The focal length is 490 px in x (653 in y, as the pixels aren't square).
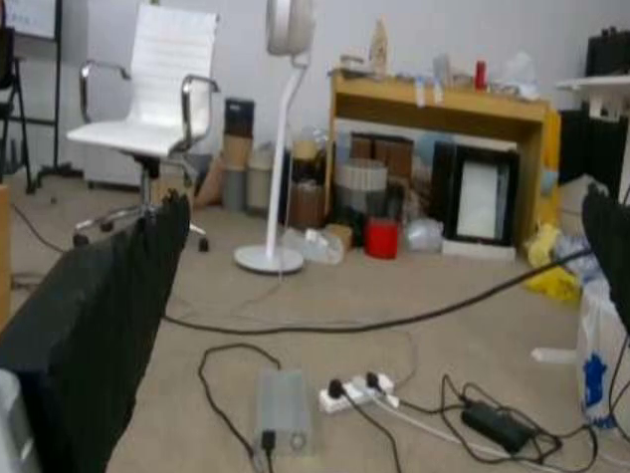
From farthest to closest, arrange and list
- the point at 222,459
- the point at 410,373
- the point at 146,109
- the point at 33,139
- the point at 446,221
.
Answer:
the point at 33,139
the point at 446,221
the point at 146,109
the point at 410,373
the point at 222,459

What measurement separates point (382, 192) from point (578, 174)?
2.01 m

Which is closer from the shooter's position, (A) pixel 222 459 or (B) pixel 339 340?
(A) pixel 222 459

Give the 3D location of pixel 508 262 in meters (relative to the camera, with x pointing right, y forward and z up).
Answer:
(1.184, 2.858, -0.116)

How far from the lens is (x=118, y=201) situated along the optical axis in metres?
3.16

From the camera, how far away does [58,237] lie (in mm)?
2450

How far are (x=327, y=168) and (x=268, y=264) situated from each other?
3.213ft

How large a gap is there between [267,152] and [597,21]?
303.0cm

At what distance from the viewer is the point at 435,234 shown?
2.88 metres

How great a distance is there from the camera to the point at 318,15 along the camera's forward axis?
12.587 ft

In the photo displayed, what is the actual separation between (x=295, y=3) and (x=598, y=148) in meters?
2.99

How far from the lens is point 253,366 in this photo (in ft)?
4.71

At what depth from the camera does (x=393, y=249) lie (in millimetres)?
2673

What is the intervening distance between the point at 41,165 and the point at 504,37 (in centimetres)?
372.0

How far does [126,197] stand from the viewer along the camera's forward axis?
3.27 m

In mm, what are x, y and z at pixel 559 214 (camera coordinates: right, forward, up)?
(1868, 3519, 126)

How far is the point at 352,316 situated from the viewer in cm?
186.0

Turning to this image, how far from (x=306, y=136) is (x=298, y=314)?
143.3 cm

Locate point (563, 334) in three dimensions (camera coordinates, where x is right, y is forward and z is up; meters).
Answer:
(1.021, 1.904, -0.298)

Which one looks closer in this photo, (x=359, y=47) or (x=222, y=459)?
(x=222, y=459)

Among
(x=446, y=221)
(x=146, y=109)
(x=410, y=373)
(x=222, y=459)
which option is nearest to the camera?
(x=222, y=459)

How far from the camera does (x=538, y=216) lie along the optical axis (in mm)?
3199

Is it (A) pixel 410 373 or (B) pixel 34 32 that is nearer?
(A) pixel 410 373
